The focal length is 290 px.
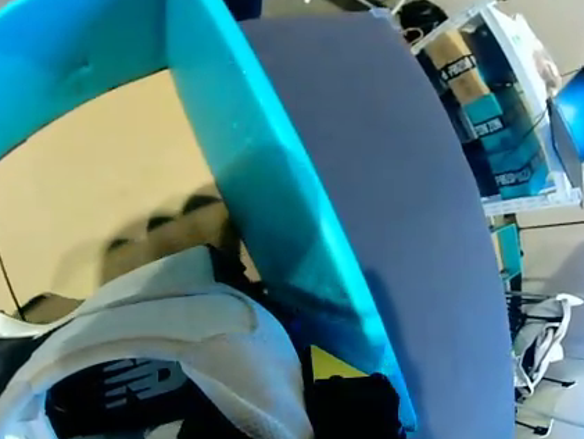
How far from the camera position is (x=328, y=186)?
10.65 inches

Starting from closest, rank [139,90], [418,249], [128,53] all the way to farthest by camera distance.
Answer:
[128,53], [139,90], [418,249]

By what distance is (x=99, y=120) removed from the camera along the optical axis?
0.197m

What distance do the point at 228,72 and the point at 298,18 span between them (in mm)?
246

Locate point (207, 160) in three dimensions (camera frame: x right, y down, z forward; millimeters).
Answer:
(-67, -47, 222)

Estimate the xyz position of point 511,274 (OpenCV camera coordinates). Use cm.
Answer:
(129.6, 29.8, 135.0)

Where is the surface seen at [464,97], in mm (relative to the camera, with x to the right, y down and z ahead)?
(670, -489, 935)

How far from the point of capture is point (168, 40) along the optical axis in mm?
178

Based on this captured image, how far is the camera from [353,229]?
27.4cm

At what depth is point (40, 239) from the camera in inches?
6.77

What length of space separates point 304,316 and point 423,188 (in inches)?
8.83

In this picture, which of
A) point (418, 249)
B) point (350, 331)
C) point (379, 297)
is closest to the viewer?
point (350, 331)

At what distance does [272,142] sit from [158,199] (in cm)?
14.0

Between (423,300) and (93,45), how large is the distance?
385 millimetres

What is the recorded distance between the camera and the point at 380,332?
0.362 feet

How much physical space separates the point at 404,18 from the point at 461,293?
187.7 centimetres

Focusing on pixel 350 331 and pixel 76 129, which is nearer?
pixel 350 331

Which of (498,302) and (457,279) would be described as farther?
(498,302)

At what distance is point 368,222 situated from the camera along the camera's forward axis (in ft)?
0.922

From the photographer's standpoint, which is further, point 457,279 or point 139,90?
point 457,279

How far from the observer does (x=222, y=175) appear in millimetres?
199

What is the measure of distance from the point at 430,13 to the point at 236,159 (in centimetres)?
197.4

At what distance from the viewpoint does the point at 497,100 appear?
83.7cm
